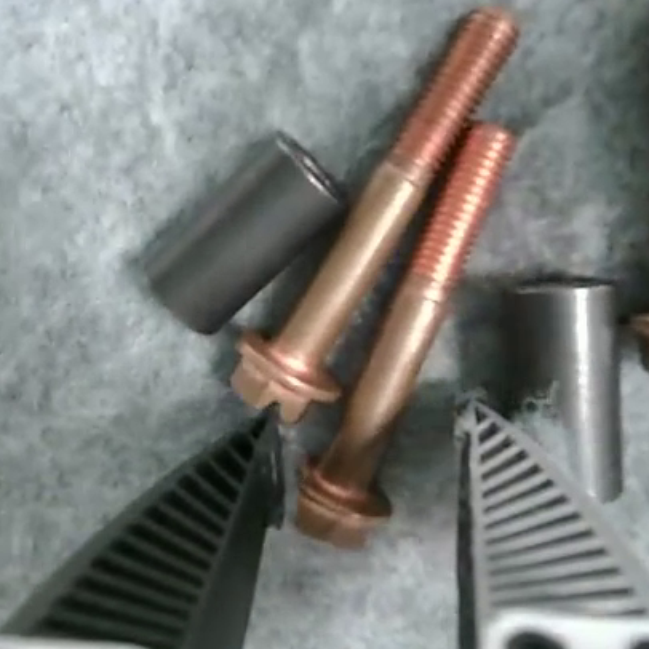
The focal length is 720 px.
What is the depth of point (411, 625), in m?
0.130
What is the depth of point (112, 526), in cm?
9.8
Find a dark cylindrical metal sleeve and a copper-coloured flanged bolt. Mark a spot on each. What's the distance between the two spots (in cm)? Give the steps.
Dark cylindrical metal sleeve: pixel (261, 218), depth ~ 11.7 cm
Copper-coloured flanged bolt: pixel (282, 373), depth ~ 11.8 cm
Offset across the image ~ 2.5 cm
Depth offset = 11.8 - 11.7 = 0.1 cm
Straight-line distance = sqrt(offset across the image**2 + depth offset**2) = sqrt(2.5**2 + 0.1**2) = 2.5 cm
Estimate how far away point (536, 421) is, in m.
0.110
